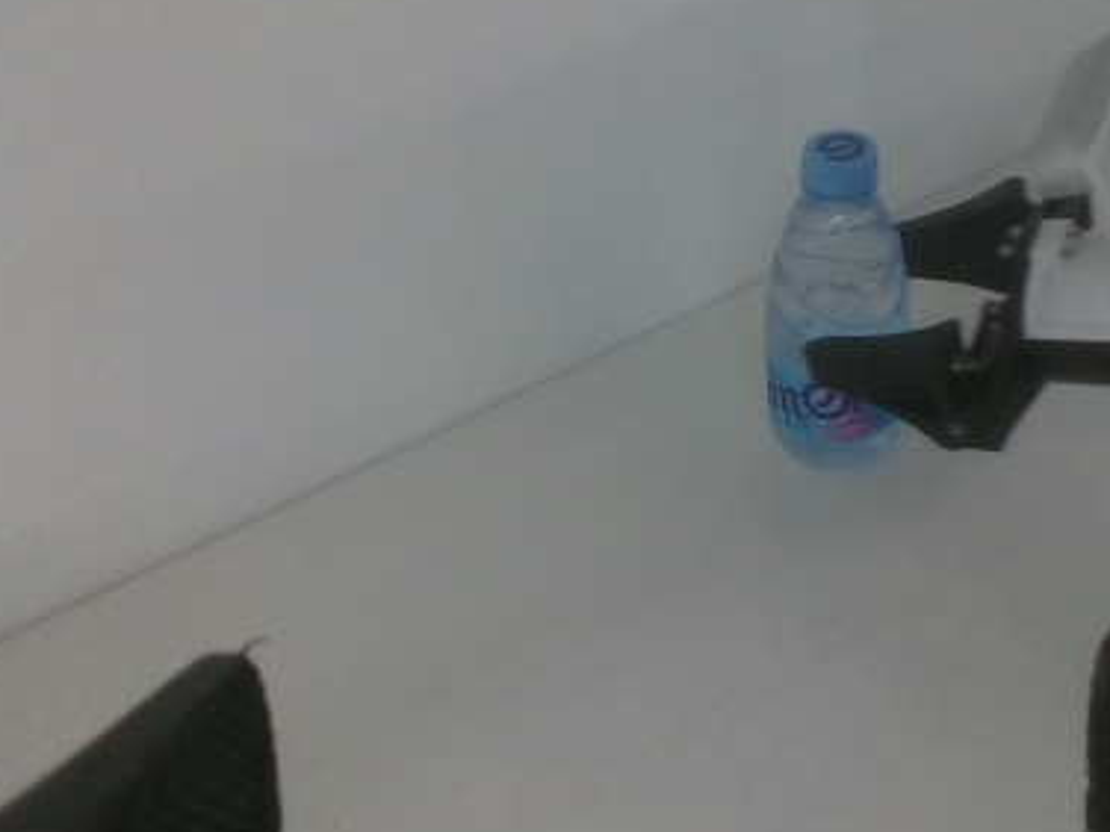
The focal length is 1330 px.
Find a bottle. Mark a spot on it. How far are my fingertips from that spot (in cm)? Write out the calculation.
Where the fingertips would meet: pixel (696, 721), depth: about 11.9 cm
Bottle: pixel (833, 317), depth: about 57.3 cm
Ahead = object depth - fingertip depth = 57.3 - 11.9 = 45.4 cm
Right of the fingertips: about 7.3 cm
Down from the fingertips: about -6.4 cm
Total distance = sqrt(ahead^2 + right^2 + down^2) = sqrt(45.4^2 + 7.3^2 + (-6.4)^2) = 46.4 cm
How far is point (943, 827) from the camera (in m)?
0.501
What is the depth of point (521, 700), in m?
0.561
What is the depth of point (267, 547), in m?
0.641
